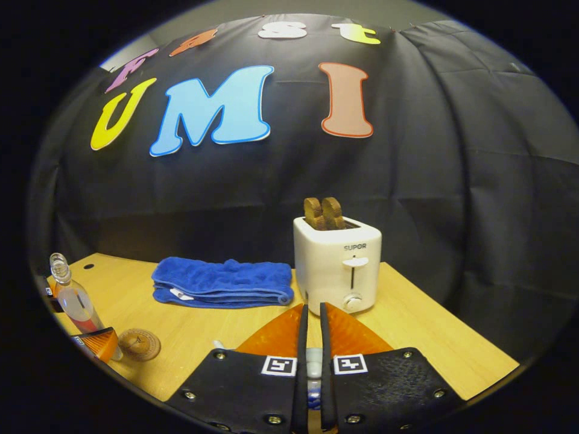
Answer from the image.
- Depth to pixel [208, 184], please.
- 45.4 cm.
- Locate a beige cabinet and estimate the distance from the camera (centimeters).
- No beige cabinet in this image.
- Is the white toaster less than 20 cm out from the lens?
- No.
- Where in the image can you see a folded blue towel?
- [220, 283]
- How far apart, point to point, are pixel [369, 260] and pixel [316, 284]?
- 9.2 cm.
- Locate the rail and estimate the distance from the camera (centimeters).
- No rail in view.
